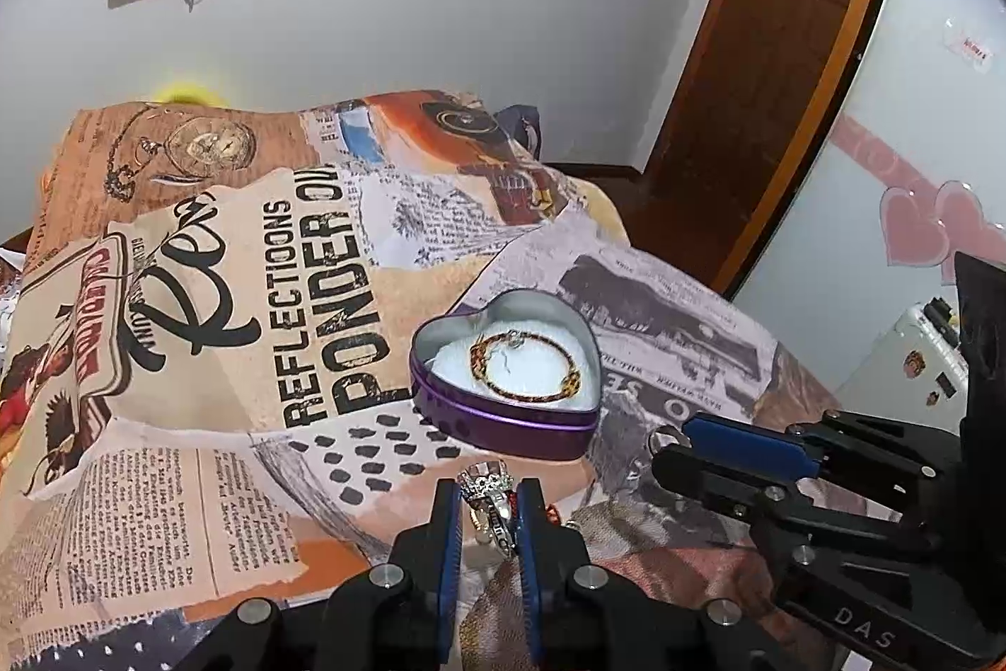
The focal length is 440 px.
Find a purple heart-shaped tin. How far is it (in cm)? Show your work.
Pixel: (490, 415)
Endpoints: (409, 374), (601, 374)
Size in pixels = 601 - 409 = 192 px
Real size ~ 9.5 cm
Depth = focal length * real size / size in pixels = 440 * 9.5 / 192 = 21.8 cm
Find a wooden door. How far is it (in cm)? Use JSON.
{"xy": [760, 97], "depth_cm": 128.2}
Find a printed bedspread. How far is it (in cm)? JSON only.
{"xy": [221, 367], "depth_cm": 21.5}
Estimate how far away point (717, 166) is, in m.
1.617
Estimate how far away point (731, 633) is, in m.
0.059
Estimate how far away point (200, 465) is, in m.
0.155
